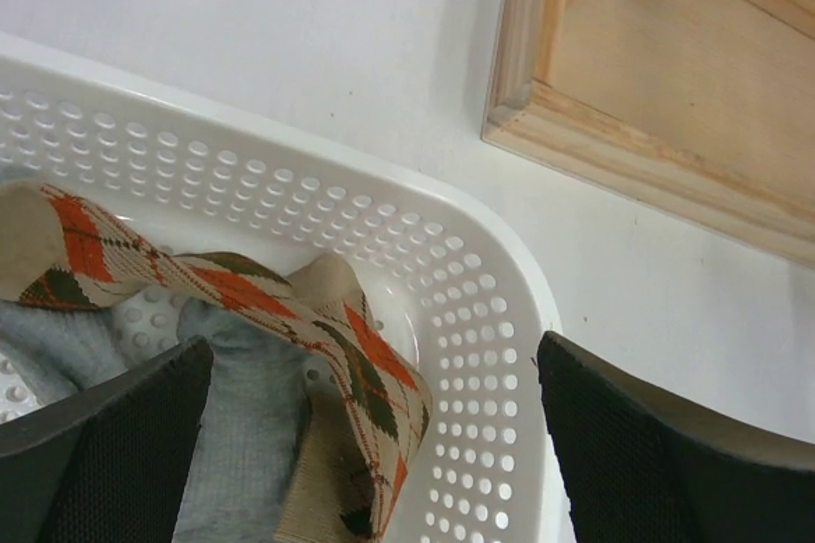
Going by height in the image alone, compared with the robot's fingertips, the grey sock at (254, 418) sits lower.
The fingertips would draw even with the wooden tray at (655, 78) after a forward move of 29 centimetres.
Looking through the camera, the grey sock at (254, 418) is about 24 centimetres away.
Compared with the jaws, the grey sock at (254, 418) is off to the left.
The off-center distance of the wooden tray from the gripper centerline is 21 centimetres to the right.
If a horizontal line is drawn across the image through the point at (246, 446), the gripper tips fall above it.
